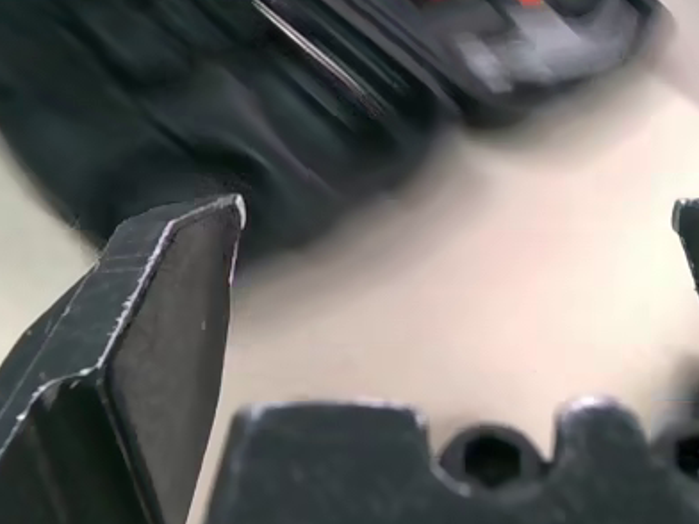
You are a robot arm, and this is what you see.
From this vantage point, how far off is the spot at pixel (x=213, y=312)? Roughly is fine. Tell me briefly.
Close to 9 cm.

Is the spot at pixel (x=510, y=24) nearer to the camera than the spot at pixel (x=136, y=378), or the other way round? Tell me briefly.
the spot at pixel (x=136, y=378)

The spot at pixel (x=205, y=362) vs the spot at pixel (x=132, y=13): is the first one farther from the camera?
nope

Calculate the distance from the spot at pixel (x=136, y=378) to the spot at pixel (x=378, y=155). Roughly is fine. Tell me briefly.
roughly 20 cm

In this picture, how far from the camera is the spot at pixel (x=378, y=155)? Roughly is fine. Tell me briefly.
It's roughly 26 cm from the lens.

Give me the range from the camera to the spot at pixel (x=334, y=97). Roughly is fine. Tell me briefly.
I'd say 27 cm.

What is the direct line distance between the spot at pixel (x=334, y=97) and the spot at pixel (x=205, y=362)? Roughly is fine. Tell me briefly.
20 cm

